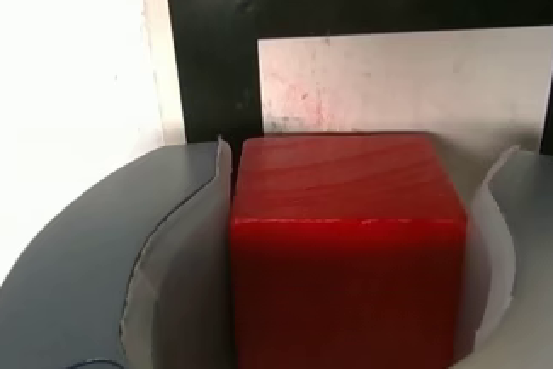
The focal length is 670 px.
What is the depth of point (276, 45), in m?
0.141
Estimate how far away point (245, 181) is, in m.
0.126
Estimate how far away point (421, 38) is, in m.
0.137
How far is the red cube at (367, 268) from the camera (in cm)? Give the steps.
True size ≈ 3.8 cm
Endpoints: (232, 268), (461, 268)
Apparent size = 461 - 232 = 229 px
Depth = focal length * true size / apparent size = 670 * 3.8 / 229 = 11.1 cm
